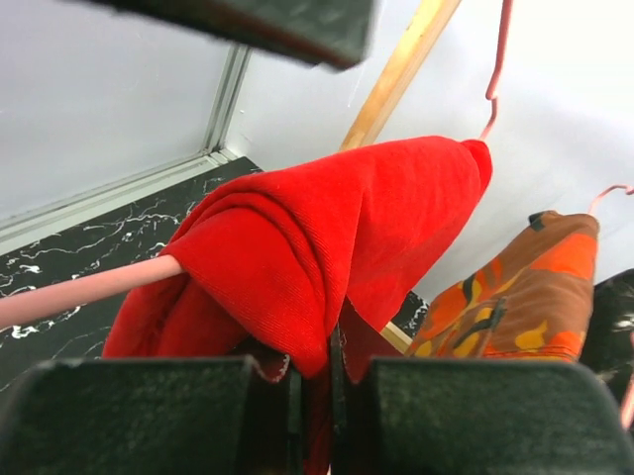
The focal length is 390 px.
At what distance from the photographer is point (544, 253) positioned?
394 mm

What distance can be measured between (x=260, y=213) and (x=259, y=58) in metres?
0.724

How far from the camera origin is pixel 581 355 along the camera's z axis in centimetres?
32.9

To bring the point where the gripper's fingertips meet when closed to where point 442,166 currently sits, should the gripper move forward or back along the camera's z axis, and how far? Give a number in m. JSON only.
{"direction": "forward", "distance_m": 0.049}

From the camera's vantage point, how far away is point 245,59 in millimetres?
736

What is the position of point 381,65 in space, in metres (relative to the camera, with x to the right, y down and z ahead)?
(0.099, -0.286, 0.627)

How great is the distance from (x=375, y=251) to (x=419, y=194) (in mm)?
41

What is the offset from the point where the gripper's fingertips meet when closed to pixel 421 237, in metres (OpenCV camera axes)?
(0.049, -0.021, 0.034)

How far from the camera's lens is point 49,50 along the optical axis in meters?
0.460

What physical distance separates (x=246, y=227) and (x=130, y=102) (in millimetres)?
622

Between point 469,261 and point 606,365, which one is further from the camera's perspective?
point 469,261

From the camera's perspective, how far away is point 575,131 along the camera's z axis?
537mm

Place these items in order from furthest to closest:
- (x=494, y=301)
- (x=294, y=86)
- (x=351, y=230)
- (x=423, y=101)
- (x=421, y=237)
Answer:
(x=294, y=86), (x=423, y=101), (x=494, y=301), (x=421, y=237), (x=351, y=230)

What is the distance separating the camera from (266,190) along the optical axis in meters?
0.103

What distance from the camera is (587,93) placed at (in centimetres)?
51.1

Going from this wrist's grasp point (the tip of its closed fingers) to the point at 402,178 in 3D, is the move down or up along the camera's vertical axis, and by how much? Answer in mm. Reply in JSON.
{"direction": "up", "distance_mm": 46}

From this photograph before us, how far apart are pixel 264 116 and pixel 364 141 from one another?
1.517 ft

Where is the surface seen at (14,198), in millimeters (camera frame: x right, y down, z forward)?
(-446, -63, 557)

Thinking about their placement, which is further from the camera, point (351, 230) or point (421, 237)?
point (421, 237)

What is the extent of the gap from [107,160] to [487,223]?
2.147 feet

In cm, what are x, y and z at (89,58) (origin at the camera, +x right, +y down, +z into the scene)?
(-30.5, -24.2, 50.6)

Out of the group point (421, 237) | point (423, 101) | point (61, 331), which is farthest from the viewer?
point (423, 101)

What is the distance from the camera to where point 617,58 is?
482mm

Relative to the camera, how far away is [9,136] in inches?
19.29

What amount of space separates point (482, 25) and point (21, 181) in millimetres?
690

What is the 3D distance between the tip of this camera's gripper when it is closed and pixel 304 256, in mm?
54

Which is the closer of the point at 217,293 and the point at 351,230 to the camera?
the point at 217,293
